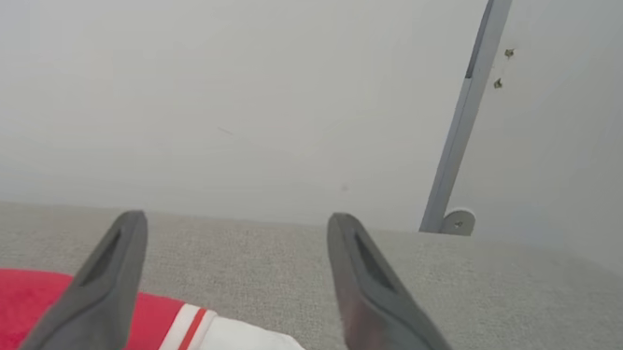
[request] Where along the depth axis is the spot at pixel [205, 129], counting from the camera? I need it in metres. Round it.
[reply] Estimated at 0.51m.
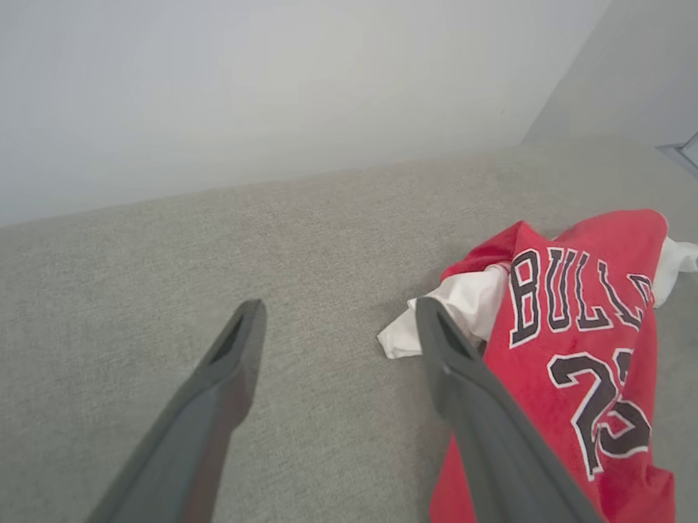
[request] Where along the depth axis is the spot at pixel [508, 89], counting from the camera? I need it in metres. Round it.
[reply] Estimated at 0.57m.
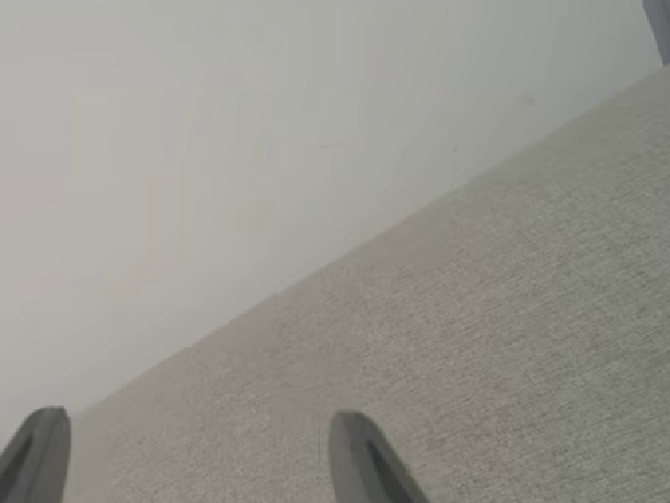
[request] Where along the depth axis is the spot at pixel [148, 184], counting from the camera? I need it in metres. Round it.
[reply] Estimated at 0.55m.
